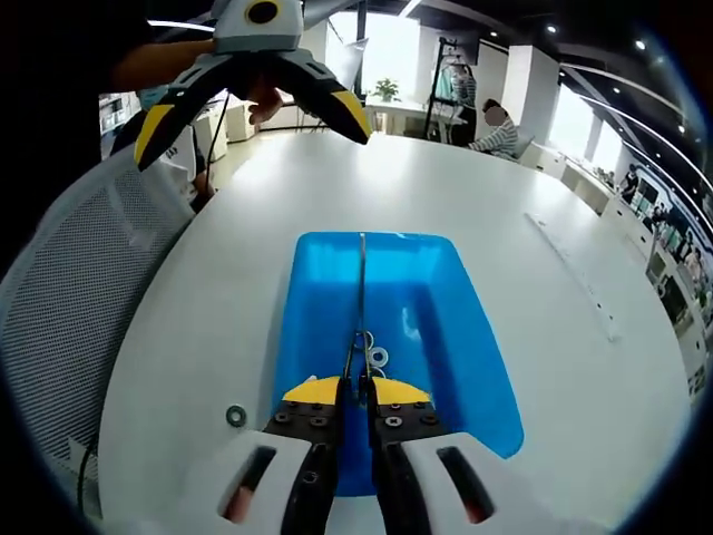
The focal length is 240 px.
Operator: How much farther than pixel (203, 211) is pixel (443, 99) from the camera?
Robot: roughly 109.1 cm
Operator: How distant is pixel (481, 205) from pixel (212, 128)?
Robot: roughly 336.8 cm
Operator: Distance of pixel (467, 120) relative to pixel (185, 266)?
Robot: roughly 254.1 cm
